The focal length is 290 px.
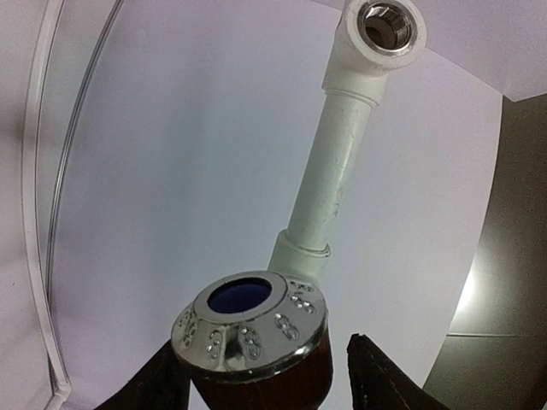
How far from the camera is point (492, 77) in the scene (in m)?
0.524

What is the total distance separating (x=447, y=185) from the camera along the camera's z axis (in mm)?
569

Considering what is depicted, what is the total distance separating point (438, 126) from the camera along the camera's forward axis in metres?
0.558

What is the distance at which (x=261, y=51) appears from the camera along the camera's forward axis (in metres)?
0.514

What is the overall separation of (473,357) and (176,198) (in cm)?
91.6

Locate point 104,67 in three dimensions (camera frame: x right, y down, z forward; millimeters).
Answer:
(-328, -278, 488)

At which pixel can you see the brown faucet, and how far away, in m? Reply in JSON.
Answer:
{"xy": [248, 320], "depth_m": 0.068}

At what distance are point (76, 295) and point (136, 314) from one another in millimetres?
143

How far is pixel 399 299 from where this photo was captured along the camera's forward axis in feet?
1.898

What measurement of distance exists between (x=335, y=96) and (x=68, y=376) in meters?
0.806

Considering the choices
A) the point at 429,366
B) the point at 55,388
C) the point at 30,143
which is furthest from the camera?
the point at 429,366

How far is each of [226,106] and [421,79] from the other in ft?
1.397

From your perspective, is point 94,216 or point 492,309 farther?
point 492,309

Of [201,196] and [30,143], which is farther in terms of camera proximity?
[201,196]

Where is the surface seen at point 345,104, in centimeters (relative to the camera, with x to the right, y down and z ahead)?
(4.0, -5.2, 14.2)

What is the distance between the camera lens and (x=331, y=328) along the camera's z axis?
0.569 m

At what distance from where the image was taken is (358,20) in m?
0.109

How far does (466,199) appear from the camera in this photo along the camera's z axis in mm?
577
